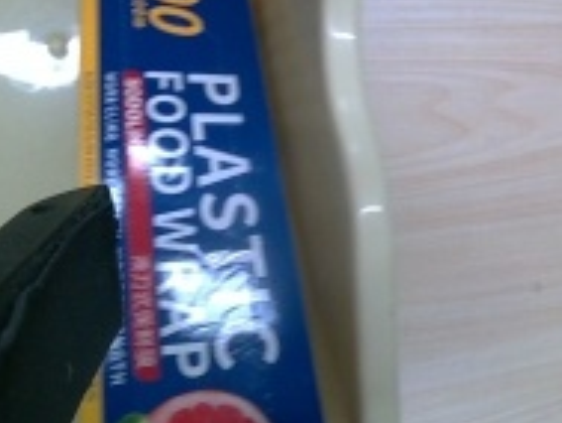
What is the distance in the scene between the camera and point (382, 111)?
0.310 metres

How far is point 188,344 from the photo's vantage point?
0.143 metres

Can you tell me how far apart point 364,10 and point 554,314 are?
0.191m

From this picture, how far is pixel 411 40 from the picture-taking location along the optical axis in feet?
1.018

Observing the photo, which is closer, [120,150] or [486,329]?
[120,150]

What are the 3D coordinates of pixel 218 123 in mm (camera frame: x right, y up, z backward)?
(-16, 24, -173)

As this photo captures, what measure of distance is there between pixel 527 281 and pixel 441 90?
0.112m

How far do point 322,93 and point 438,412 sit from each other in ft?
0.755

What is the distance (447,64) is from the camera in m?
0.316

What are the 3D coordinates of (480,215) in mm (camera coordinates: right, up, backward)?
(103, -2, -328)

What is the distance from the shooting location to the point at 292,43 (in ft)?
0.562

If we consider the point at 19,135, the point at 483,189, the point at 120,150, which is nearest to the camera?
the point at 120,150

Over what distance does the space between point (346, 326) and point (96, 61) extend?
9.6 cm

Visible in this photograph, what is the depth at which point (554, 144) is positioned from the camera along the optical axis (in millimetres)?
335

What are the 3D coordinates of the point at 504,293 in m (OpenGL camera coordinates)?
(0.118, -0.043, -0.336)

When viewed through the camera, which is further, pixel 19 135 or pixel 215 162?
pixel 19 135

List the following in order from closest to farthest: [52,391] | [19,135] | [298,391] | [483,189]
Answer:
[52,391]
[298,391]
[19,135]
[483,189]

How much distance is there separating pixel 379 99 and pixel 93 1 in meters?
0.161

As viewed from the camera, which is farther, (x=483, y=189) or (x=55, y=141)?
(x=483, y=189)

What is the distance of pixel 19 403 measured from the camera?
0.074 m

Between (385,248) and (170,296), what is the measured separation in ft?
0.162

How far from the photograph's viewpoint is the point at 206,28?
0.187 metres

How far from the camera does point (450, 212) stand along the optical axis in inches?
12.74
